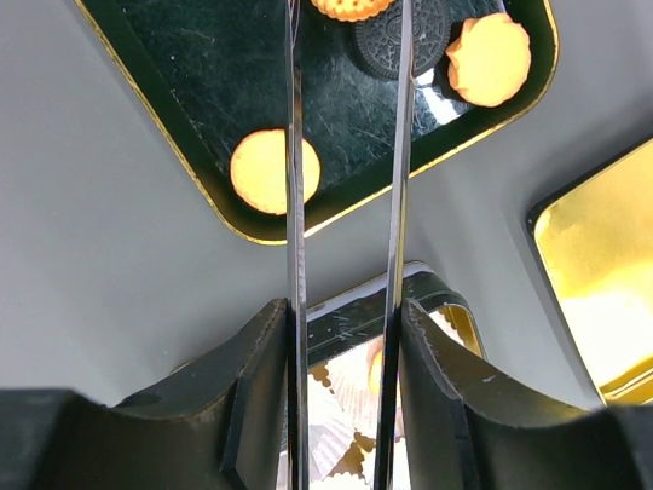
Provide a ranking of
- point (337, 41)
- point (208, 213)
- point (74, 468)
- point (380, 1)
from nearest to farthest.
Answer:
1. point (74, 468)
2. point (380, 1)
3. point (337, 41)
4. point (208, 213)

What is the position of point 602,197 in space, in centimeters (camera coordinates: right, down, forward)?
(16.5, -2.8, 27.6)

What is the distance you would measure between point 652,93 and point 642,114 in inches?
0.46

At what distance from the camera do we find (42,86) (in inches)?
8.62

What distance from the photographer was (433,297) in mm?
231

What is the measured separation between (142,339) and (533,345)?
244 mm

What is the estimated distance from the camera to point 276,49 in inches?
8.82

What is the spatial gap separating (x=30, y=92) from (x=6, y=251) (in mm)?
80

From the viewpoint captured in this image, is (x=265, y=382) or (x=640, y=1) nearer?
(x=265, y=382)

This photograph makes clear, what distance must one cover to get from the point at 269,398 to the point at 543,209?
217mm

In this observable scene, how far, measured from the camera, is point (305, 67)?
9.00 inches

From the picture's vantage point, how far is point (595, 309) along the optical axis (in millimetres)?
302

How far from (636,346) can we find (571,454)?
1.133ft

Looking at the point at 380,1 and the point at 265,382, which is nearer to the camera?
the point at 265,382

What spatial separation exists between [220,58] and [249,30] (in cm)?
1.9

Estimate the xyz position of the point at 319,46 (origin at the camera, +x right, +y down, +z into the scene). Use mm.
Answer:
(-3, -95, 227)

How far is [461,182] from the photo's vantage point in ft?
0.859

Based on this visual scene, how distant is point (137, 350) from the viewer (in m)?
0.268

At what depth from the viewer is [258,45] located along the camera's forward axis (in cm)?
22.3

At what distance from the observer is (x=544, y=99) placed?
253 millimetres

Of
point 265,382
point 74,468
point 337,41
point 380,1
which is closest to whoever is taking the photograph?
point 74,468

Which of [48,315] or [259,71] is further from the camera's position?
[48,315]

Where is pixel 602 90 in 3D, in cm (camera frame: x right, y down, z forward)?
(15.3, -8.6, 25.5)
